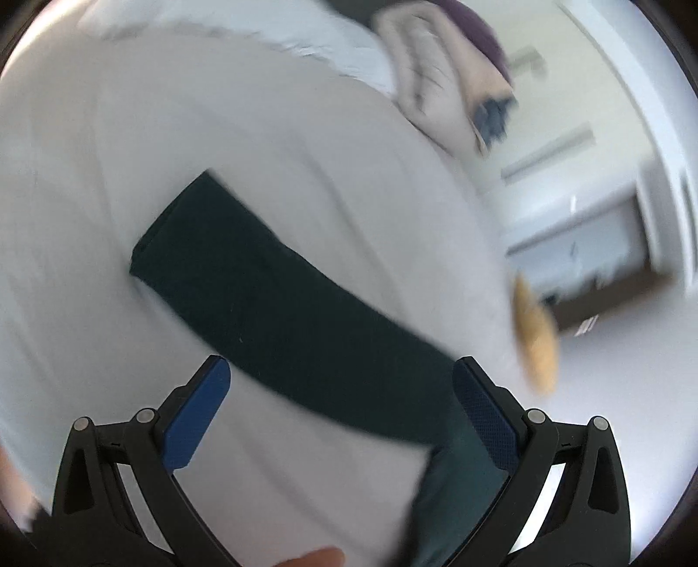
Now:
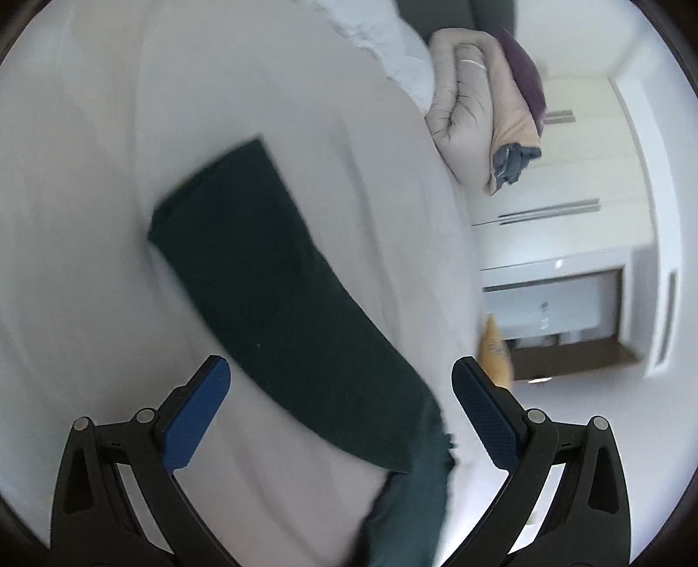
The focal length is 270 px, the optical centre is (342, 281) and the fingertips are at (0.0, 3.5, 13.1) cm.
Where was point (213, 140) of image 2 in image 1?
[173, 184]
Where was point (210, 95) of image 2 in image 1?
[159, 146]
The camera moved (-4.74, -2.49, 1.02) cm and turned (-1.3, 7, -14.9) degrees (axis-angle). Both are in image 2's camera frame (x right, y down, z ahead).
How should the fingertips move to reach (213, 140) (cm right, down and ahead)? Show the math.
Match in image 1: (173, 184)
Lens distortion: too large to triangulate
Depth by eye ≈ 14.1 cm
Right of the camera ≈ -8.2 cm
Down from the camera ≈ -9.0 cm
From the fingertips = (right, down, depth) − fingertips = (-8.2, -9.0, 14.1) − (0.0, 3.5, 13.1) = (-8.2, -12.5, 1.0) cm
Between the fingers? no
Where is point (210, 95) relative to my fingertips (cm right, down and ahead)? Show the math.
Match in image 1: (159, 146)
Lens distortion: too large to triangulate
Depth by eye ≈ 13.6 cm
Right of the camera ≈ -9.1 cm
Down from the camera ≈ -12.8 cm
From the fingertips = (right, down, depth) − fingertips = (-9.1, -12.8, 13.6) − (0.0, 3.5, 13.1) = (-9.1, -16.3, 0.5) cm
Between the fingers? no
